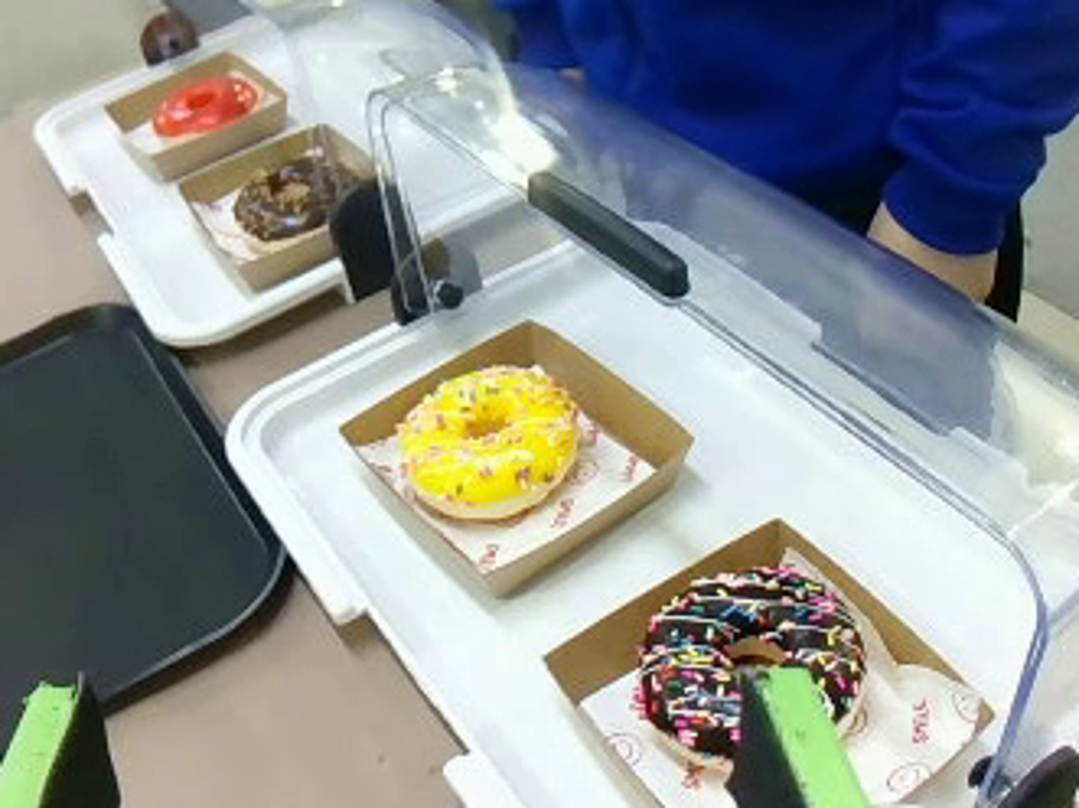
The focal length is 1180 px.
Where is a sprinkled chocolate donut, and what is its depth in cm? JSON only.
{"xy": [780, 617], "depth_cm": 46.8}
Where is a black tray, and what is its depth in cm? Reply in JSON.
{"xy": [34, 519], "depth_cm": 65.0}
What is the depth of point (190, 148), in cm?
92.5
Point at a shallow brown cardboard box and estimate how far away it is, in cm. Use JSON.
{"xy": [607, 402], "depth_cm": 60.9}
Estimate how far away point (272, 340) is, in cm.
74.7
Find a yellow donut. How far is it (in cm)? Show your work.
Pixel: (490, 438)
Edges: (399, 444), (578, 444)
Span in the image = 578 − 399 = 179 px
Real span ≈ 9.1 cm
Distance from the camera = focal length × real span / span in the image = 1180 × 9.1 / 179 = 60.0 cm
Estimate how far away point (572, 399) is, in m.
0.631
